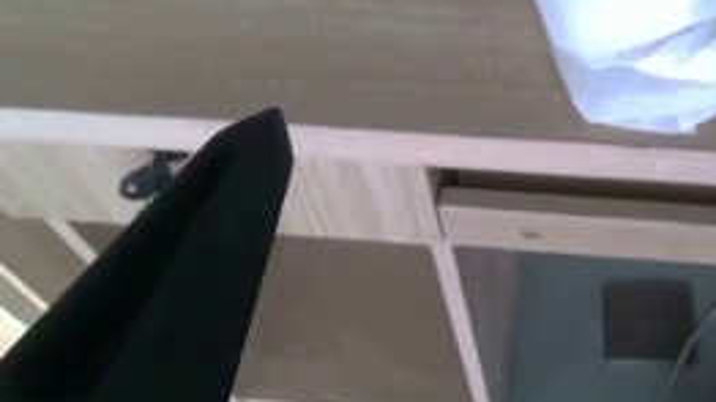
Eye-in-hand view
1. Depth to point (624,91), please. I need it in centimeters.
39.7
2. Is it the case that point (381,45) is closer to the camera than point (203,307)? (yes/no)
no
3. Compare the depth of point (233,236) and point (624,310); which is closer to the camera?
point (233,236)
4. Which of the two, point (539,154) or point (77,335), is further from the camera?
point (539,154)
